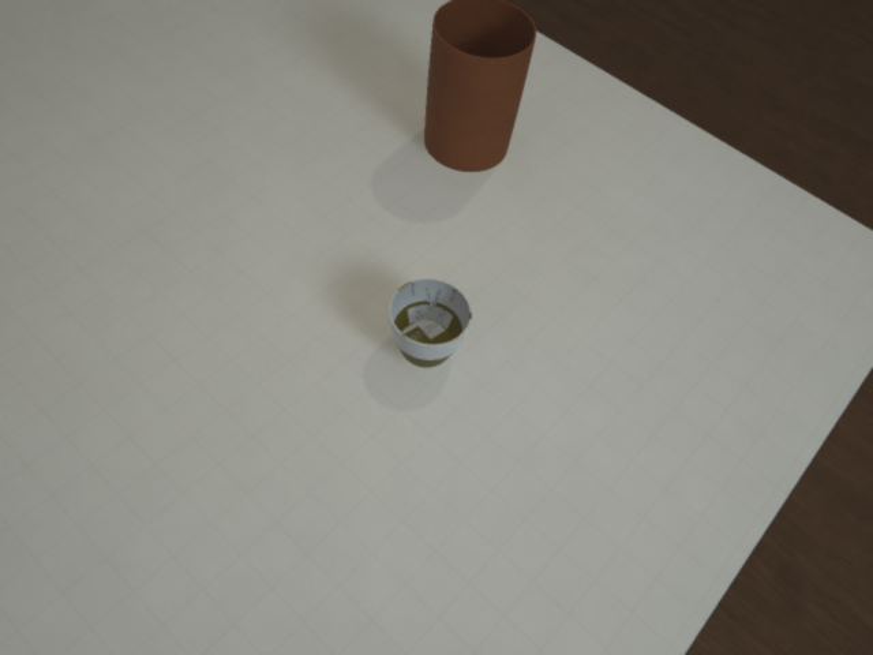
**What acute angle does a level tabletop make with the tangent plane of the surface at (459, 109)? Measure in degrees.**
~89 degrees

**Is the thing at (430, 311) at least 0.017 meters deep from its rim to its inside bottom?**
Yes

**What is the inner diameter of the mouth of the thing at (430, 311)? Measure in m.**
~0.048 meters

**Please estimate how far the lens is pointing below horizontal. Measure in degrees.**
~55 degrees

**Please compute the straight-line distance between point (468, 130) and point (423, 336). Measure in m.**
~0.164 meters

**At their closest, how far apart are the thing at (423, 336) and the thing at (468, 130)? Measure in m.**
~0.138 meters

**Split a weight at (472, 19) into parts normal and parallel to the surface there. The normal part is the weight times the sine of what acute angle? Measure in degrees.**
~0 degrees

